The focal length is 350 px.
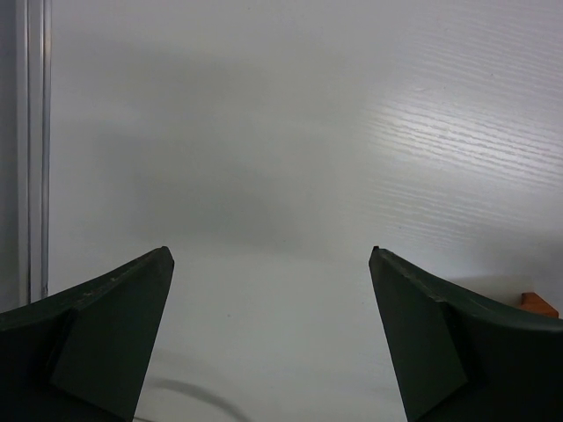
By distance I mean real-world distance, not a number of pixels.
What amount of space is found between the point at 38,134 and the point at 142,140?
0.286 feet

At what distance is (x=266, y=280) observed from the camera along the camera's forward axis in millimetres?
287

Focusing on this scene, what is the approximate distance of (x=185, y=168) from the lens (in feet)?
0.88

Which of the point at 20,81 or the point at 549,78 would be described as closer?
the point at 549,78

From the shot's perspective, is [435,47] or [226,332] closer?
[435,47]

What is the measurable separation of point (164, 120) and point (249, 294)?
6.08 inches

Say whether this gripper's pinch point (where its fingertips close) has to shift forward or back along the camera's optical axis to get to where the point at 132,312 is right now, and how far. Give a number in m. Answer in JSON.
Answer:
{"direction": "back", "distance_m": 0.040}

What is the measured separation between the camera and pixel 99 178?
0.911 ft

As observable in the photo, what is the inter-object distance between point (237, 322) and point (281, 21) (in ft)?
0.79

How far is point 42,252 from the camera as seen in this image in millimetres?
303

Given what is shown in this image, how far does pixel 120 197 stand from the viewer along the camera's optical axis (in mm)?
280

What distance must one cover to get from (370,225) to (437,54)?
4.99 inches

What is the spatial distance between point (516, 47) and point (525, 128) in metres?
0.05

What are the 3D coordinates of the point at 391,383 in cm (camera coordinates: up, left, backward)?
(-15.3, -9.4, -30.3)

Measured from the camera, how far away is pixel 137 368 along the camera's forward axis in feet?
0.37

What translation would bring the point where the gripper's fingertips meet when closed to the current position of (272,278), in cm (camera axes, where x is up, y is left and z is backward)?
(-3.7, 0.4, -13.7)

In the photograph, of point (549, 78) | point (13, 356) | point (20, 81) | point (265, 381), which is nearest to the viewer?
point (13, 356)

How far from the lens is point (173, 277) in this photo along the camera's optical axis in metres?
0.29

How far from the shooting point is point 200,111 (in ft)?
0.83

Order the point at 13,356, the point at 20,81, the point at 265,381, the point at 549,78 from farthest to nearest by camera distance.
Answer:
1. the point at 265,381
2. the point at 20,81
3. the point at 549,78
4. the point at 13,356

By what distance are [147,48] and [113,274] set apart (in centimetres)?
20.0

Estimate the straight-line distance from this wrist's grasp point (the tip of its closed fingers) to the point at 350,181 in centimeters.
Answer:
12.8

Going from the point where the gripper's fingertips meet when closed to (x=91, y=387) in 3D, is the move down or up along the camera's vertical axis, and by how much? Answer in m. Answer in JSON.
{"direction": "down", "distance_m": 0.026}

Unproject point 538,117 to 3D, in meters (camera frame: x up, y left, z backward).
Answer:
(0.064, -0.173, -0.232)

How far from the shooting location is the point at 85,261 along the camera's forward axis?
300 mm

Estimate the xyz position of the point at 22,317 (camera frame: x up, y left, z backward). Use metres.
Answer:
(-0.023, 0.057, -0.075)

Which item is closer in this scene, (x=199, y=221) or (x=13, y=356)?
(x=13, y=356)
